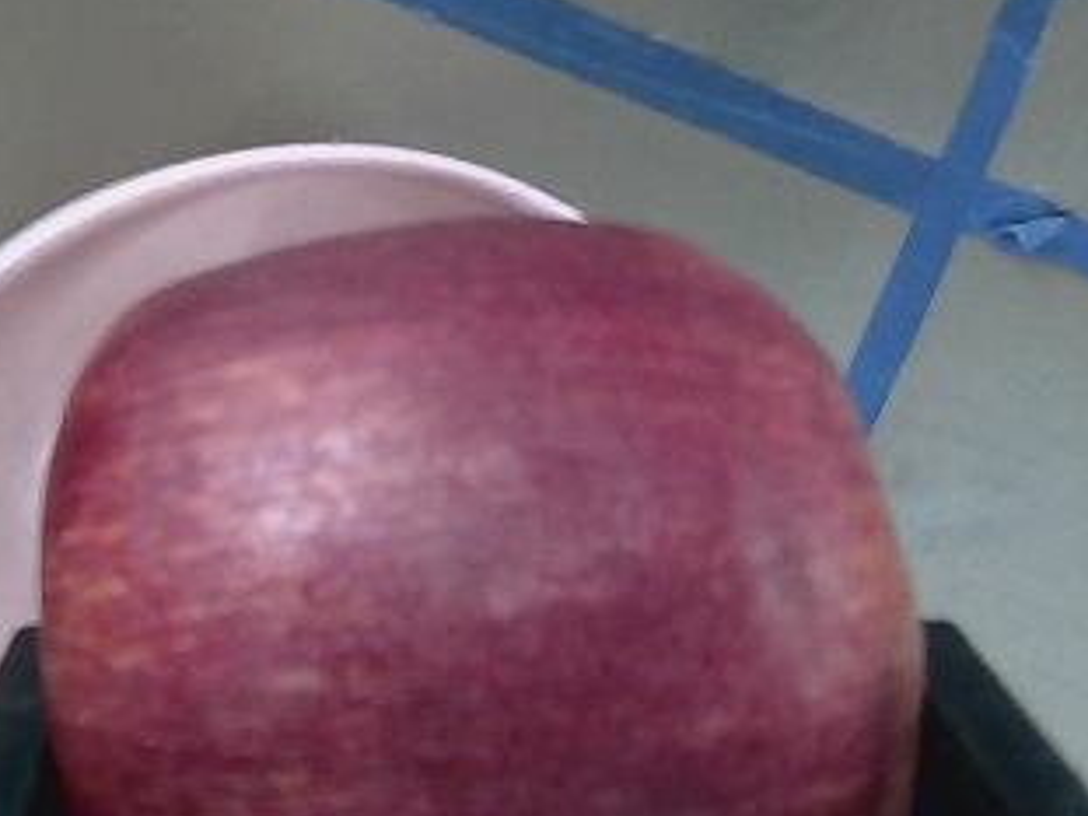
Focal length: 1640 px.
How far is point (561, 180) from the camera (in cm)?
24.7
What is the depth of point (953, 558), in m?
0.288
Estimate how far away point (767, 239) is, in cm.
26.1
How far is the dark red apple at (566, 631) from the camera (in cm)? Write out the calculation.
Actual span ≈ 7.0 cm
Edges: (54, 717), (903, 575)
Span in pixels = √((903 - 54)² + (717 - 575)²) = 861 px
Depth = focal length · actual span / span in pixels = 1640 · 7.0 / 861 = 13.3 cm
